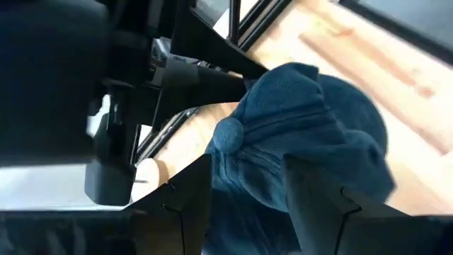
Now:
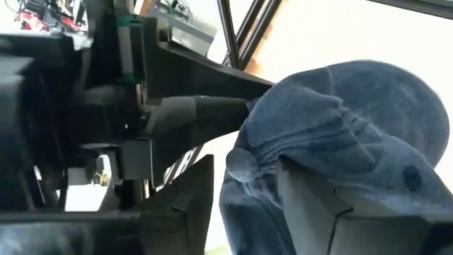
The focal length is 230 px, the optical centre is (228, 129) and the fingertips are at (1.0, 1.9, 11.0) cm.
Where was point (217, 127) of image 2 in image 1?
[216, 95]
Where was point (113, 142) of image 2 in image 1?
[134, 84]
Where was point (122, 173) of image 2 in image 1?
[125, 114]
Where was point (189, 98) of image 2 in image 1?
[192, 64]
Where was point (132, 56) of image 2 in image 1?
[161, 12]
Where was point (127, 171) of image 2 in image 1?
[129, 115]
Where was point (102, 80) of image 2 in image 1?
[131, 25]
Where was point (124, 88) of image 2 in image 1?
[146, 38]
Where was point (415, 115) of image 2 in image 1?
[368, 130]
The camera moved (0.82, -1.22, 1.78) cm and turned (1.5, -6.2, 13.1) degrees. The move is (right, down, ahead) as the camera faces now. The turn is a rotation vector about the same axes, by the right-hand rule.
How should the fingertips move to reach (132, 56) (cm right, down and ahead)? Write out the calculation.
Same point in image 1: (161, 12)
Lens distortion: small
Corrected for the turn = (161, 12) rotated by (-1.5, 6.2, -13.1) degrees = (165, 37)
Parallax in x = 165 - 132 = 33 px
Pixels from centre = 165 - 228 = -63 px
Depth = (focal length · move right - pixels from centre · move ahead) / parallax = (230 · 0.82 - (-63) · 1.78) / 33 = (188.6 - (-112.14)) / 33 = 300.74 / 33 = 9.1 cm
Right of the camera = (x - centre x) · depth / focal length = (132 - 228) · 9.1 / 230 = -3.8 cm
Down from the camera = (y - centre y) · depth / focal length = (56 - 129) · 9.1 / 230 = -2.9 cm
From the fingertips = (right, down, depth) - fingertips = (-3.8, -2.9, 9.1) - (1.0, 1.9, 11.0) = (-4.8, -4.8, -1.9) cm
Between the fingers? no
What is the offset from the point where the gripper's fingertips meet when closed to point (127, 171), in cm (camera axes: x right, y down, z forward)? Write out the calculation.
Same point in image 1: (129, 115)
Lens distortion: small
Corrected for the turn = (129, 115) rotated by (-1.5, 6.2, -13.1) degrees = (157, 141)
Parallax in x = 157 - 127 = 30 px
Pixels from centre = 157 - 228 = -71 px
Depth = (focal length · move right - pixels from centre · move ahead) / parallax = (230 · 0.82 - (-71) · 1.78) / 30 = (188.6 - (-126.38)) / 30 = 314.98 / 30 = 10.5 cm
Right of the camera = (x - centre x) · depth / focal length = (127 - 228) · 10.5 / 230 = -4.6 cm
Down from the camera = (y - centre y) · depth / focal length = (171 - 129) · 10.5 / 230 = 1.9 cm
From the fingertips = (right, down, depth) - fingertips = (-4.6, 1.9, 10.5) - (1.0, 1.9, 11.0) = (-5.6, 0.0, -0.5) cm
Between the fingers? no
